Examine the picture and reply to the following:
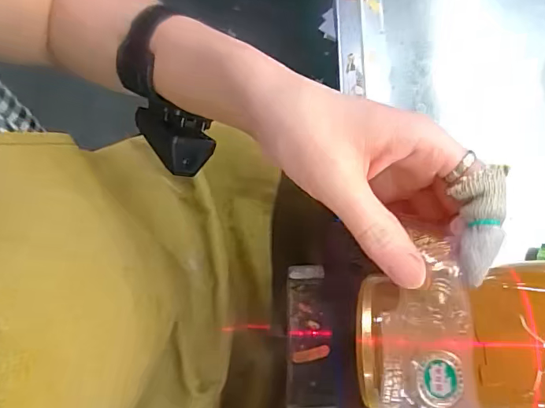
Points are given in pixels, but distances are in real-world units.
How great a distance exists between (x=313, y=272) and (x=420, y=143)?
0.489 ft

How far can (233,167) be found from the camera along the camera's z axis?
19.26 inches

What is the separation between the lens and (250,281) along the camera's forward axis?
0.506 m

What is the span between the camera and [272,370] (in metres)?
0.486

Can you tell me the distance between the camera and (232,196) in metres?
0.499

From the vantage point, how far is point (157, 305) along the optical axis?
26.5 cm

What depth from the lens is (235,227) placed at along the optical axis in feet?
1.655

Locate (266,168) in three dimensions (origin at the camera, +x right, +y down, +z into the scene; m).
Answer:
(-0.002, -0.041, 0.493)

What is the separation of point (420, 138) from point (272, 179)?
30.7 centimetres

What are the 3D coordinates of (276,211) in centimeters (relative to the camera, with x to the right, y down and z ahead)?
(1.0, 0.6, 50.7)

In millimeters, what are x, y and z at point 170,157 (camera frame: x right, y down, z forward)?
(-67, -34, 320)

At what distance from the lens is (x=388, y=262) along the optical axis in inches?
7.85

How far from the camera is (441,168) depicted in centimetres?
20.2

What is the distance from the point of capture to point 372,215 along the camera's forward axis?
0.195 m
